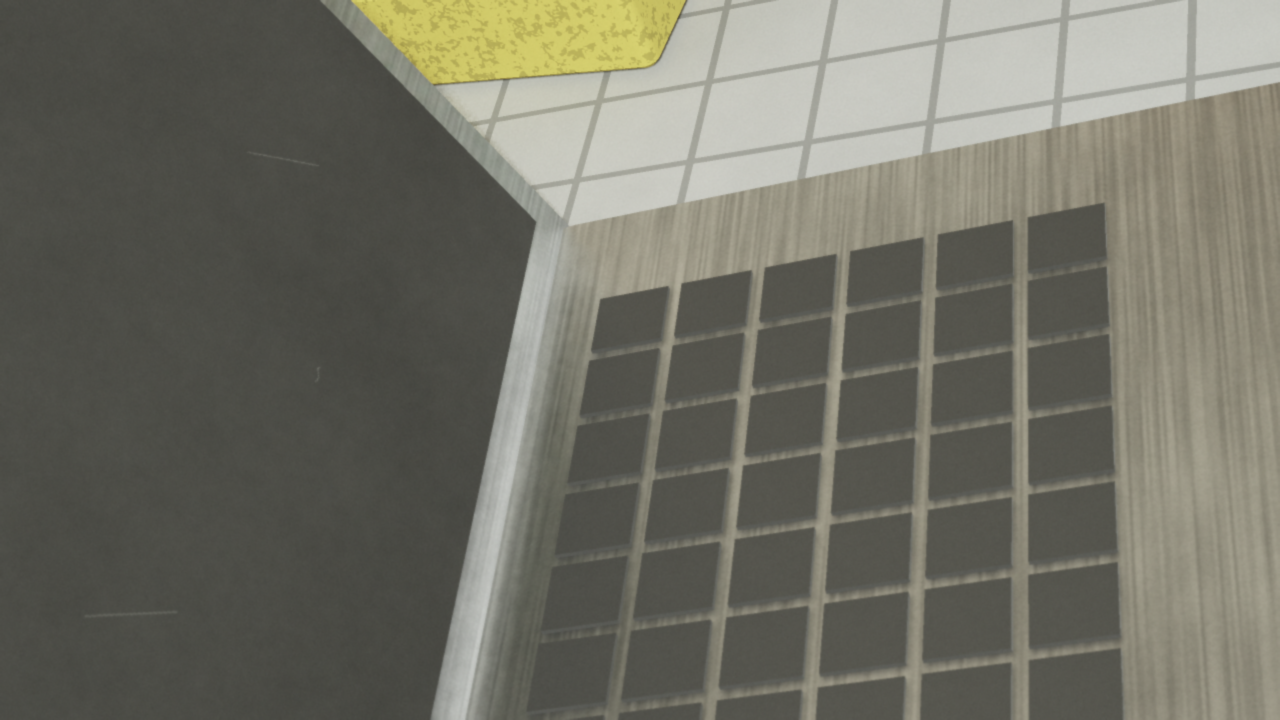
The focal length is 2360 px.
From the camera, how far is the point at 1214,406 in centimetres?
43.3

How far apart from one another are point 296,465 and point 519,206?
116 millimetres

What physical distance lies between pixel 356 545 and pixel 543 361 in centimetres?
8.7

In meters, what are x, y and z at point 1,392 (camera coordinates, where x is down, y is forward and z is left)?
(0.005, 0.378, 0.102)

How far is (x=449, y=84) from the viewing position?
62.2cm

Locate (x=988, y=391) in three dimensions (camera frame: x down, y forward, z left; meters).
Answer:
(0.006, 0.455, -0.067)

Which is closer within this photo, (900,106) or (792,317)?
(792,317)

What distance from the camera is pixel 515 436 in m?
0.49

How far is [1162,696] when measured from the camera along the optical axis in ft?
1.29

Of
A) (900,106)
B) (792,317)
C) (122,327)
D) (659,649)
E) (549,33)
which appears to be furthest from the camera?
(549,33)

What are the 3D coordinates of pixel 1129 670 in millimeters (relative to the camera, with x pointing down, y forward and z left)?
(52, 399, -83)

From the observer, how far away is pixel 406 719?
430 millimetres

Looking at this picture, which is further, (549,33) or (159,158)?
(549,33)

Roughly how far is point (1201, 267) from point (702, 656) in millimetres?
124

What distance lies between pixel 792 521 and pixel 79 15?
162 millimetres

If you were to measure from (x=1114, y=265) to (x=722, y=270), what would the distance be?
0.285ft

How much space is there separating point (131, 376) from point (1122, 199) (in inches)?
8.02

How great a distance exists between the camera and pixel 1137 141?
49.1 cm

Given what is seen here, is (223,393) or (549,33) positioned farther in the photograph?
(549,33)

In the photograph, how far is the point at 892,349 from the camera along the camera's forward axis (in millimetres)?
472

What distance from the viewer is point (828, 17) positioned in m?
0.58

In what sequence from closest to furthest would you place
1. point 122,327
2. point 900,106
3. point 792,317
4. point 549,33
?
point 122,327, point 792,317, point 900,106, point 549,33

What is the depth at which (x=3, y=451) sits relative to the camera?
0.37 metres
